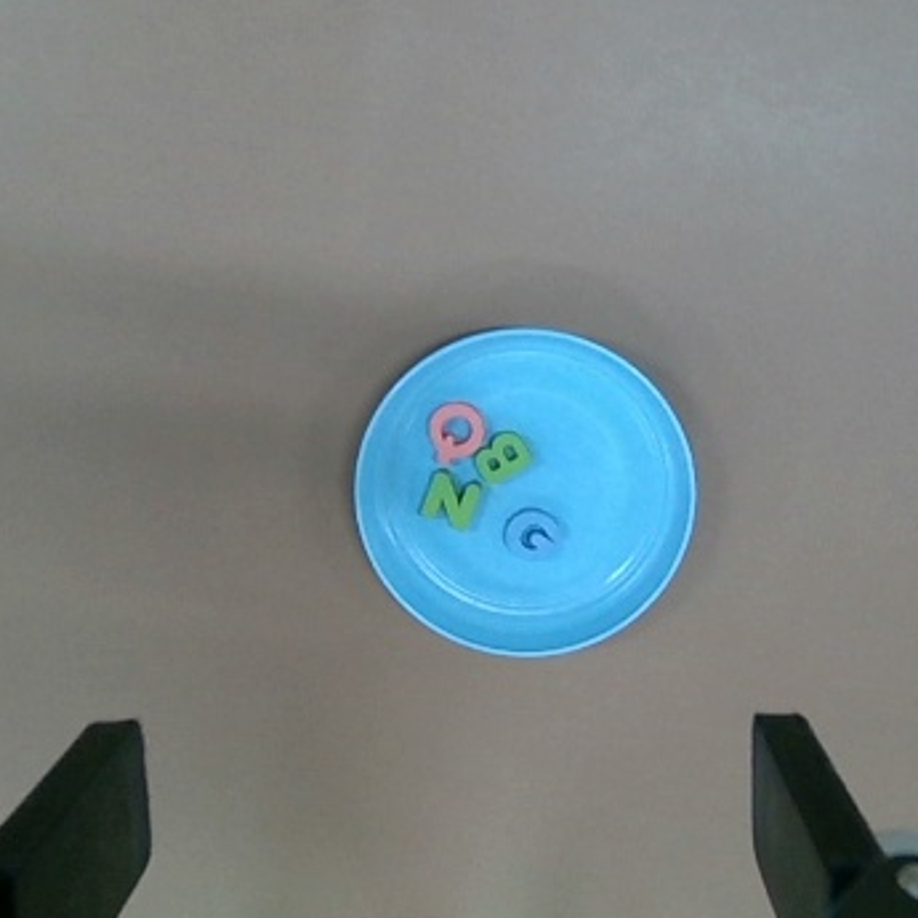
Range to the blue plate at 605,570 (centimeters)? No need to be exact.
62 centimeters.

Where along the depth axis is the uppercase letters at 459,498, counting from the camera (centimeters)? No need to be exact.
Roughly 61 centimeters.

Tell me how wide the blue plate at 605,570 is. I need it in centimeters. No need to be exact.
About 20 centimeters across.

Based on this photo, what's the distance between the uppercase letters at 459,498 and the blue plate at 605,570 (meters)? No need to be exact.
Around 0.10 meters.

